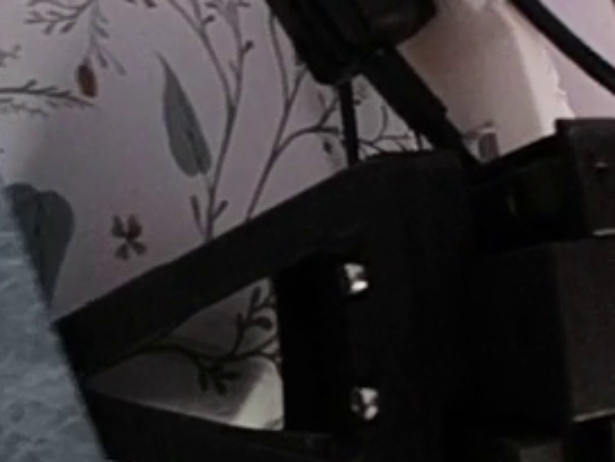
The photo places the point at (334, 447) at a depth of 12.8 cm.
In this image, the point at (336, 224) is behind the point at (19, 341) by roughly 2.9 cm.
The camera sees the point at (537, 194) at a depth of 12.2 cm.
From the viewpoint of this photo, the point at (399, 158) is 12.9 cm away.
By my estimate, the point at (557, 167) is 11.8 cm from the camera.
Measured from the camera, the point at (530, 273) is 11.4 cm away.
